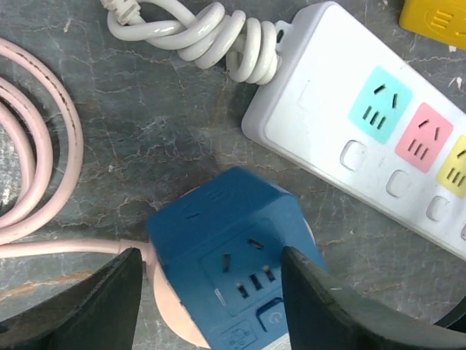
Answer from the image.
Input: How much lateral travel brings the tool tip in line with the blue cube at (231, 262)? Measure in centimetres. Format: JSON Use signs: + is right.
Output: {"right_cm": 0.8}
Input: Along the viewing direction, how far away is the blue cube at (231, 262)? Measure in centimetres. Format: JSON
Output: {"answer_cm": 14.2}
